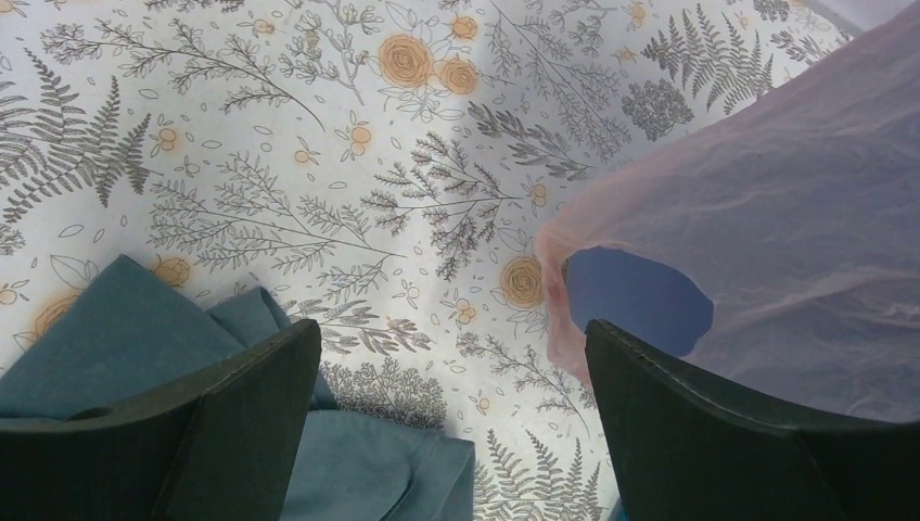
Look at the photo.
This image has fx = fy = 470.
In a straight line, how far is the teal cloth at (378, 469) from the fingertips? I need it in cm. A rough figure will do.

18

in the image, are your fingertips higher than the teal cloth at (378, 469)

yes

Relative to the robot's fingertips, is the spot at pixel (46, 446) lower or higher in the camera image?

lower

